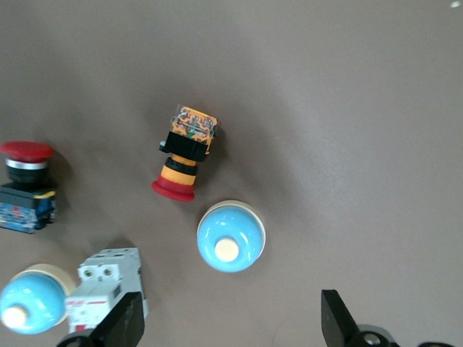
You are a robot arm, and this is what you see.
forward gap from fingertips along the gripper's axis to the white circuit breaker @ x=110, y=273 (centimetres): 9.6
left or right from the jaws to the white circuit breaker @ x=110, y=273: left
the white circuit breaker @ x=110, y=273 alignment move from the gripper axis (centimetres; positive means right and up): -11.1, -2.8
